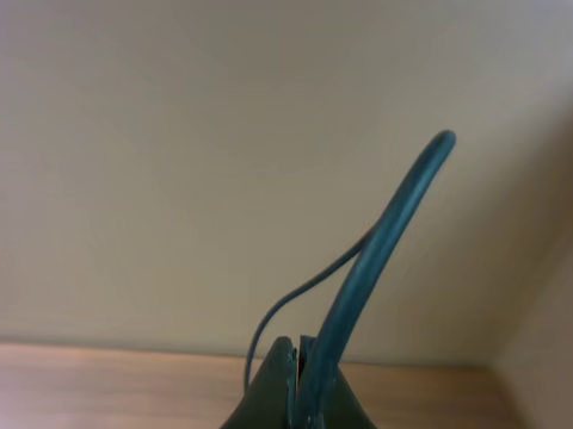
**does the surface at column 406, row 254 sit further than 140 cm away from the lens**
no

**distance the surface at column 468, row 42 and the surface at column 404, row 385
(in cm)**
A string stretched from the surface at column 468, row 42 to the surface at column 404, row 385 would measure 68.1 cm.

**What distance is the surface at column 322, row 142 from the camera at (cm)?**
Looking through the camera, the surface at column 322, row 142 is about 58.9 cm away.

**What's the z-distance of the surface at column 38, row 274 from the camera (cm)?**
The surface at column 38, row 274 is at a depth of 70.1 cm.

**Given the surface at column 271, row 110 and the surface at column 487, row 234, return the one closer to the camera.**
Checking the surface at column 271, row 110 against the surface at column 487, row 234, the one with less depth is the surface at column 271, row 110.

**Less than 100 cm between the lens and the surface at column 468, row 42?**
yes

